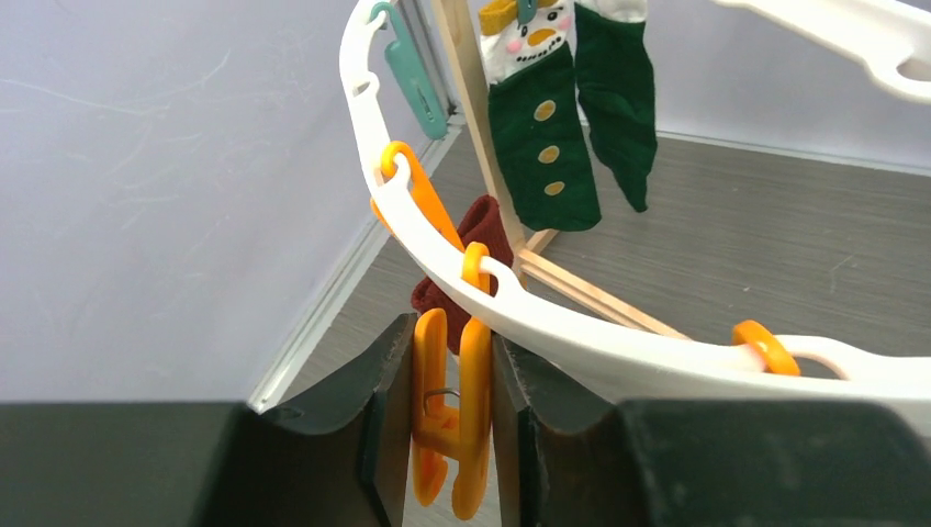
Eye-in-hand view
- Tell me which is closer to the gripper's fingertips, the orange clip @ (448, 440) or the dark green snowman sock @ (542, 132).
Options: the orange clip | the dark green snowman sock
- the orange clip
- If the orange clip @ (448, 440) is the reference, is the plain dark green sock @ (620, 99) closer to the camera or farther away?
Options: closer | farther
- farther
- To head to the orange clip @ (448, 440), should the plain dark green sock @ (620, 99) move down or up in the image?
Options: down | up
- down
